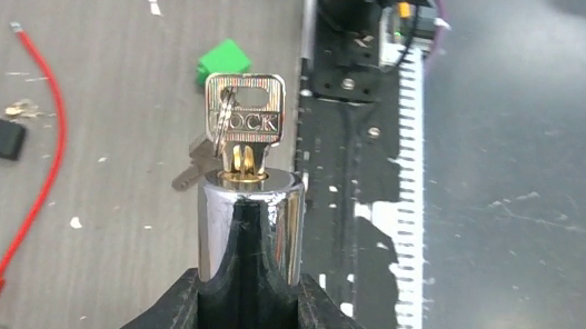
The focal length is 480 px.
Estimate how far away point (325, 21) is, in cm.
49.0
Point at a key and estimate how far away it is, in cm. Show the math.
Location: (245, 126)
Opposite edges: (245, 75), (245, 178)
Size in pixels = 178 − 75 = 103 px
Real size ≈ 2.3 cm
Depth = focal length × real size ÷ size in pixels = 480 × 2.3 ÷ 103 = 10.7 cm
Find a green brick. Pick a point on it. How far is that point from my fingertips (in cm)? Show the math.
Where the fingertips would meet: pixel (243, 276), depth ≈ 14.9 cm
Green brick: pixel (225, 59), depth ≈ 44.1 cm
Forward = object depth − fingertip depth = 44.1 − 14.9 = 29.2 cm
Right of the fingertips ≈ -2.3 cm
Down from the fingertips ≈ -16.3 cm
Total distance = √(forward² + right² + down²) = √(29.2² + (-2.3)² + (-16.3)²) = 33.5 cm
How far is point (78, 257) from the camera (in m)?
0.42
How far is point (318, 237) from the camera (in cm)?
45.2
